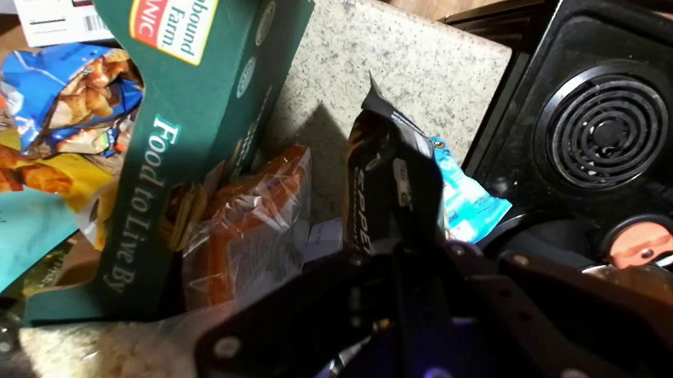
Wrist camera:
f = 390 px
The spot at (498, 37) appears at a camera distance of 62.2cm.
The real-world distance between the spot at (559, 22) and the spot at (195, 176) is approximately 46.8cm.
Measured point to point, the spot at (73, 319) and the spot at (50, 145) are 25.3cm apart.
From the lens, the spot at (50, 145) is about 48.0cm away.
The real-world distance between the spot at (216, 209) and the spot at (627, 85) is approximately 52.9cm.
